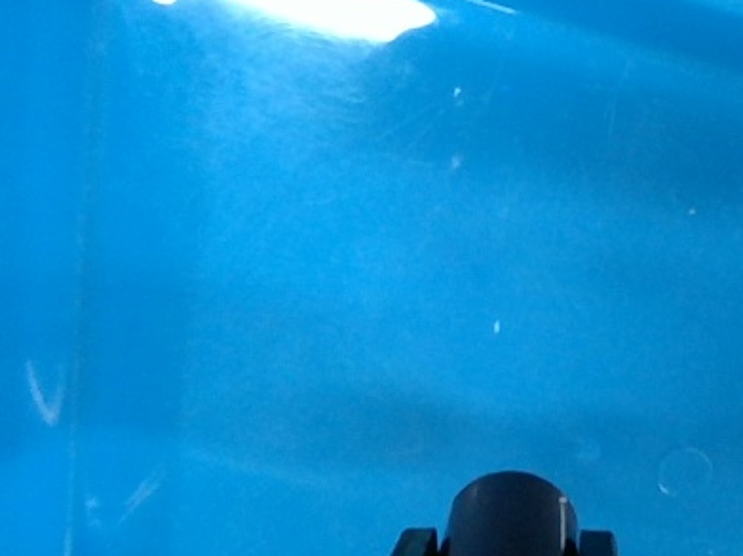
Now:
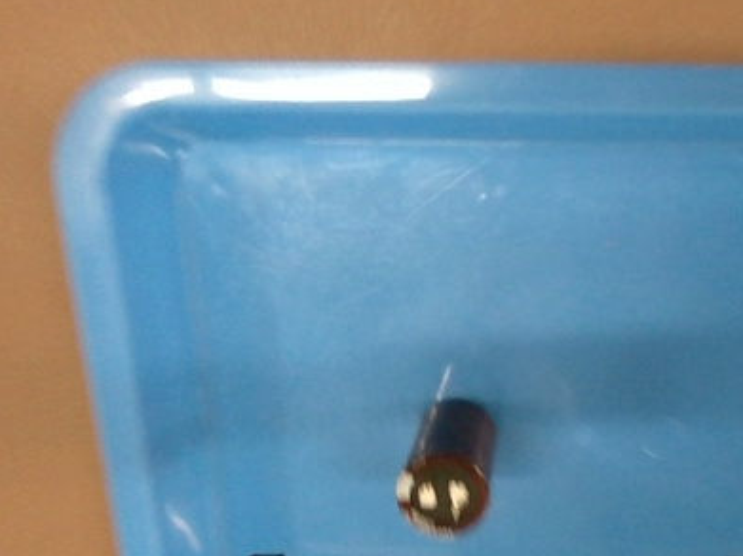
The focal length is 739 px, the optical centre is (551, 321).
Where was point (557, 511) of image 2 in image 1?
hidden
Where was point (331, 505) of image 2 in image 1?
[229, 462]
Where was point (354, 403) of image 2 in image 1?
[291, 338]
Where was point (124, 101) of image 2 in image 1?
out of view
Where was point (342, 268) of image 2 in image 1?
[318, 152]
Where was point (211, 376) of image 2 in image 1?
[98, 256]
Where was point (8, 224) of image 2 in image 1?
out of view
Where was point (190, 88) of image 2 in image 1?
out of view
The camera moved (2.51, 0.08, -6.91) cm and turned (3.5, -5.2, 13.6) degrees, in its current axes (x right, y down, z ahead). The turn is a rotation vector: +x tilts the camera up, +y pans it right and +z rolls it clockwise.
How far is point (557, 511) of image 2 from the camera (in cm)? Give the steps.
Match in image 1: hidden, so can't triangulate
Depth ≈ 28.6 cm
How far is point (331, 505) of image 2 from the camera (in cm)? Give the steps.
Match in image 1: (229, 462)
Lens distortion: small
Without the rotation = (229, 462) rotated by (-3.5, 5.2, -13.6) degrees = (347, 567)
Disparity in y = 567 − 505 = 62 px
Pixels from centre = 567 − 321 = 246 px
Depth = (focal length × move down − pixels from centre × move ahead) / disparity = (739 × 0.08 − 246 × (-6.91)) / 62 = (59.12 − (-1699.86)) / 62 = 1758.98 / 62 = 28.4 cm
